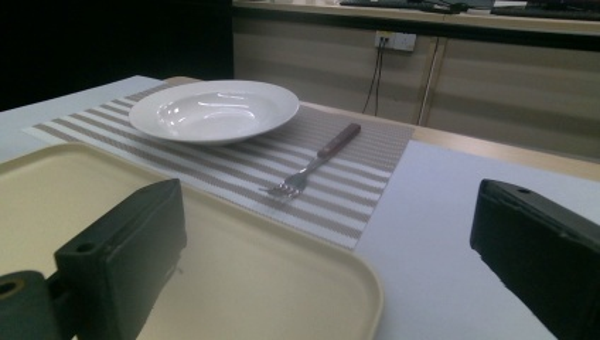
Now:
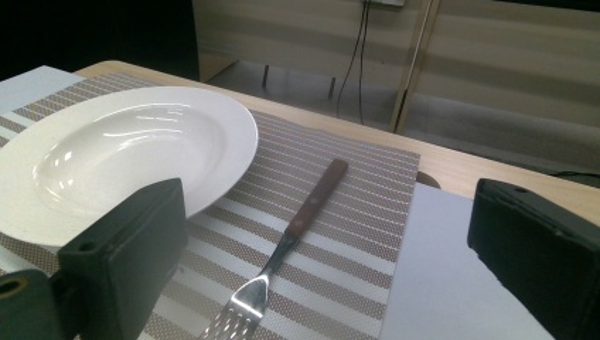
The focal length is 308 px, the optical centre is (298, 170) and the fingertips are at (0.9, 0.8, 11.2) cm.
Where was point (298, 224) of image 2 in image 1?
[327, 150]
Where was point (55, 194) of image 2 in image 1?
[168, 127]
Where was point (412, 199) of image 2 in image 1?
[406, 147]
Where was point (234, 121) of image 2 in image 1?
[283, 99]
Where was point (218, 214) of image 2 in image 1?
[270, 147]
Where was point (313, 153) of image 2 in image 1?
[336, 123]
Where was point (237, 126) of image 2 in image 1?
[284, 101]
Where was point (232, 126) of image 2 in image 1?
[281, 101]
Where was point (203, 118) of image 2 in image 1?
[261, 99]
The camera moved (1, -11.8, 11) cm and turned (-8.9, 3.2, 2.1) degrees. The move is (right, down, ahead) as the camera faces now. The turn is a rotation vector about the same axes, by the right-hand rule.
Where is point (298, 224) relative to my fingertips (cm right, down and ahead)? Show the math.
In image 1: (327, 150)
Lens distortion: small
Corrected for the turn = (327, 150) rotated by (8.9, -3.2, -2.1) degrees = (308, 100)
Parallax in y = 100 - 224 = -124 px
Pixels from centre = 100 - 170 = -70 px
Depth = (focal length × move down - pixels from centre × move ahead) / parallax = (308 × (-11.8) - (-70) × 11) / (-124) = (-3634.4 - (-770)) / (-124) = -2864.4 / (-124) = 23.1 cm
Right of the camera = (x - centre x) × depth / focal length = (298 - 298) × 23.1 / 308 = 0.0 cm
Down from the camera = (y - centre y) × depth / focal length = (224 - 170) × 23.1 / 308 = 4.1 cm
From the fingertips = (right, down, depth) - fingertips = (0.0, 4.1, 23.1) - (0.9, 0.8, 11.2) = (-0.9, 3.3, 11.9) cm
Between the fingers? no
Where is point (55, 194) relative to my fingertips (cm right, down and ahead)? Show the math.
In image 1: (168, 127)
Lens distortion: small
Corrected for the turn = (168, 127) rotated by (8.9, -3.2, -2.1) degrees = (140, 80)
Parallax in y = 80 - 194 = -114 px
Pixels from centre = 80 - 170 = -90 px
Depth = (focal length × move down - pixels from centre × move ahead) / parallax = (308 × (-11.8) - (-90) × 11) / (-114) = (-3634.4 - (-990)) / (-114) = -2644.4 / (-114) = 23.2 cm
Right of the camera ≈ -18.5 cm
Down from the camera ≈ 1.8 cm
From the fingertips = (right, down, depth) - fingertips = (-18.5, 1.8, 23.2) - (0.9, 0.8, 11.2) = (-19.4, 1.0, 12.0) cm
Between the fingers? no
